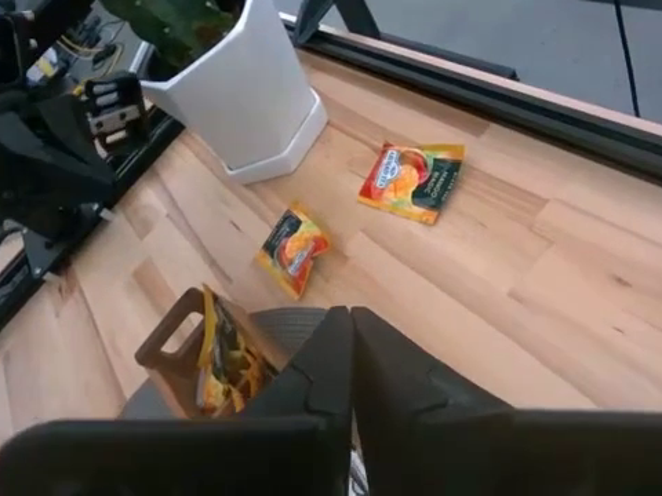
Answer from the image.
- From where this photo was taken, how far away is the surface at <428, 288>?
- about 31.8 cm
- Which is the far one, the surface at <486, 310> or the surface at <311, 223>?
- the surface at <311, 223>
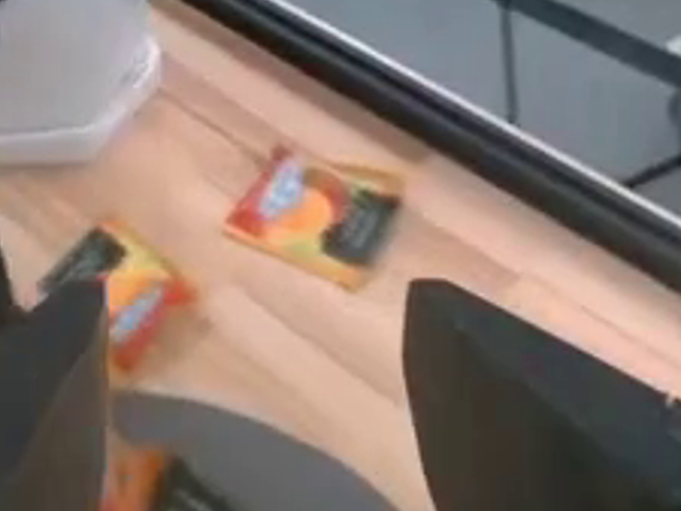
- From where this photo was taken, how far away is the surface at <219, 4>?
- about 58.5 cm
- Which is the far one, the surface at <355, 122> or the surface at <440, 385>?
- the surface at <355, 122>
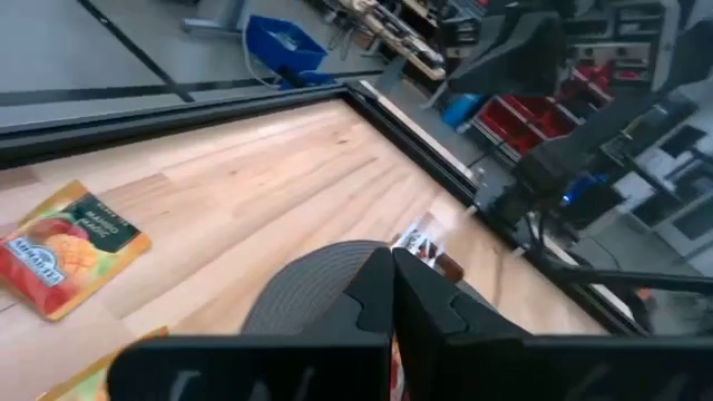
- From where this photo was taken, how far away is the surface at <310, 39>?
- about 298.0 cm
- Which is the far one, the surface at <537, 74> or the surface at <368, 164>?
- the surface at <368, 164>
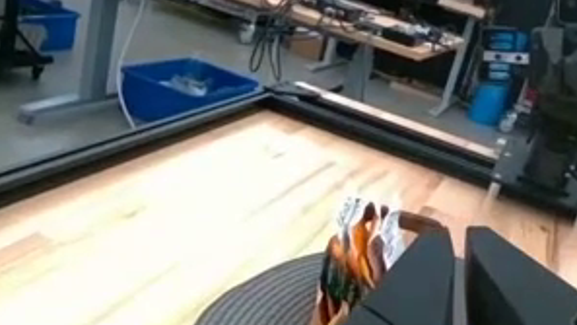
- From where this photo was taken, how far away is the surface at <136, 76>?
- about 302.3 cm
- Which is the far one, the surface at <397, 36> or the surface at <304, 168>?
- the surface at <397, 36>
